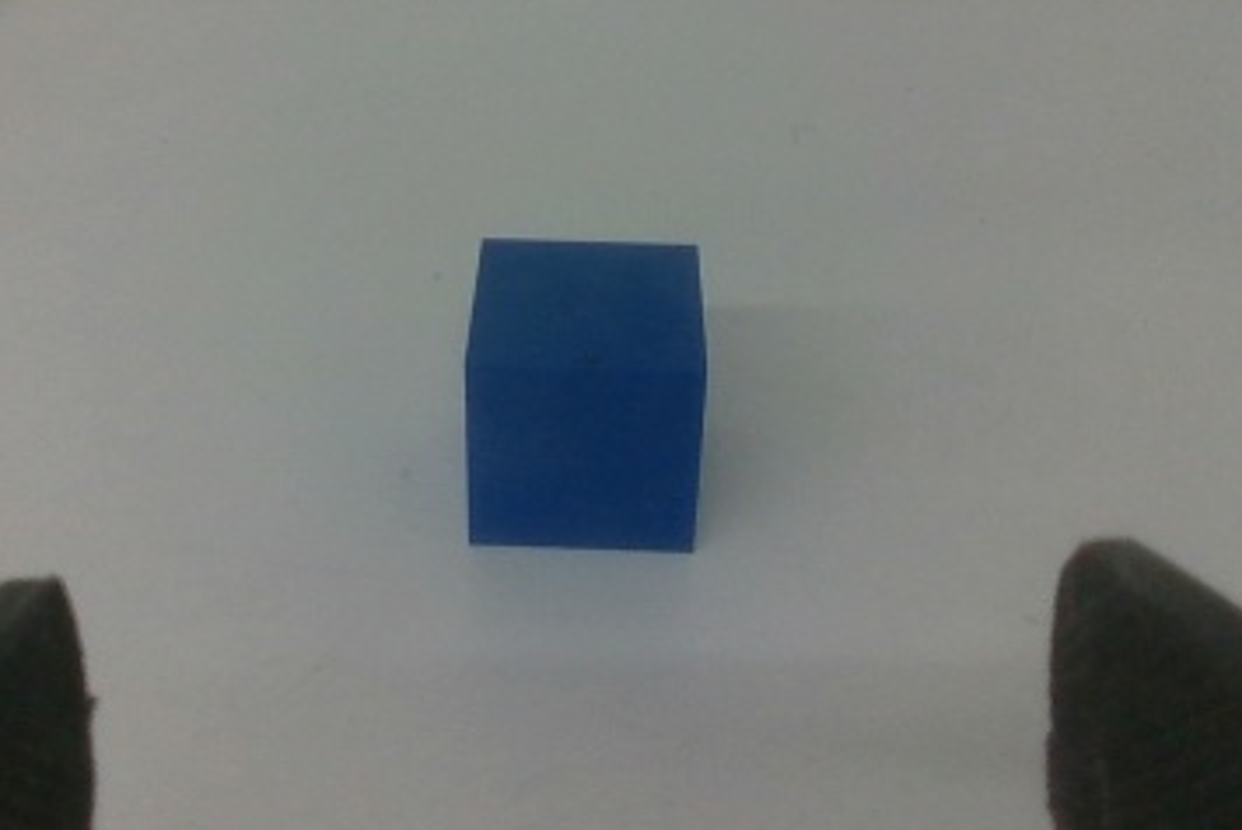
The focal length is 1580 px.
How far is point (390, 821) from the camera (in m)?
0.292
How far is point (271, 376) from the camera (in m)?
0.410
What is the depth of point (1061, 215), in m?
0.476
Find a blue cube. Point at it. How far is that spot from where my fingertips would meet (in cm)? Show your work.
Where the fingertips would meet: at (598, 658), depth ≈ 11.9 cm
Blue cube: at (582, 372), depth ≈ 32.4 cm
Ahead = object depth - fingertip depth = 32.4 - 11.9 = 20.5 cm
Right of the fingertips ≈ 0.3 cm
Down from the fingertips ≈ -0.9 cm
Distance = √(ahead² + right² + down²) = √(20.5² + 0.3² + (-0.9)²) = 20.5 cm
